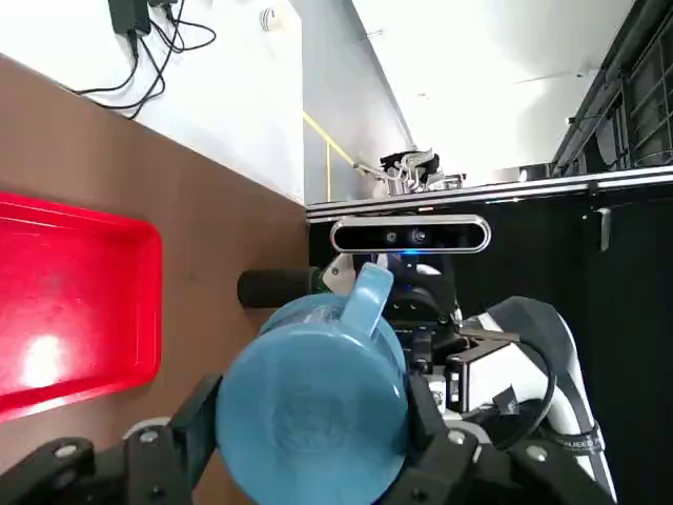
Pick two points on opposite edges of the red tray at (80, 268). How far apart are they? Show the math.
Actual size ≈ 26.0 cm
Edges: (80, 208), (80, 399)
Size in pixels = 399 − 208 = 191 px
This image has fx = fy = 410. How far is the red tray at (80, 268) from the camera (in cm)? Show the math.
Distance = focal length × actual size / size in pixels = 410 × 26.0 / 191 = 55.8 cm
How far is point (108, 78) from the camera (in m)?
0.655
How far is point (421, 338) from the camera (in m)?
0.275
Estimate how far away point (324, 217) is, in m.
1.376
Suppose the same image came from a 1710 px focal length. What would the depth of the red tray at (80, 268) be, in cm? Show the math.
Distance = focal length × actual size / size in pixels = 1710 × 26.0 / 191 = 232.8 cm
